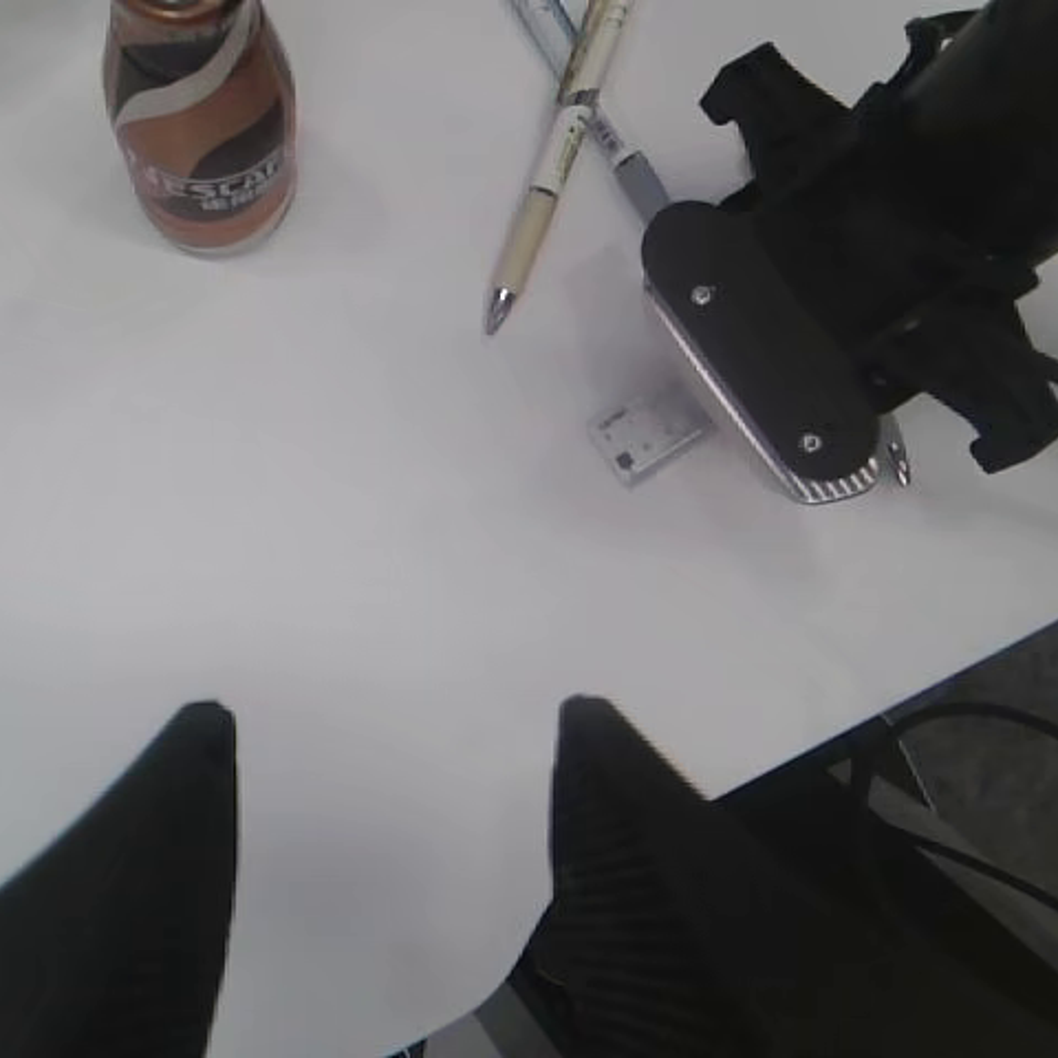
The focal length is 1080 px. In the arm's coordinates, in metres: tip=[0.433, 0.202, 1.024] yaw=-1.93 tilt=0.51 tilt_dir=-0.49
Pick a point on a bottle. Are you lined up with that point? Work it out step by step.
Bottle: at (201, 93)
Where the gripper would land: (329, 684)
Error right in the picture ≈ -0.040 m
Error up in the picture ≈ 0.163 m
Picture right, in the arm's axes = (cos(yaw), sin(yaw)) = (cos(-1.93), sin(-1.93)) = (-0.352, -0.936)
Picture up, in the arm's axes = (-sin(yaw), cos(yaw)) = (0.936, -0.352)
Move = error right × picture right + error up × picture up = -0.040 × (-0.352, -0.936) + 0.163 × (0.936, -0.352) = (0.167, -0.020) m
Goal = tip + move = (0.433, 0.202) + (0.167, -0.020) = (0.600, 0.182) m
Length of the move = √(0.167² + (-0.020)²) = 0.168 m
Lined up (within 0.02 m)? 0.168 ≥ 0.02, so no
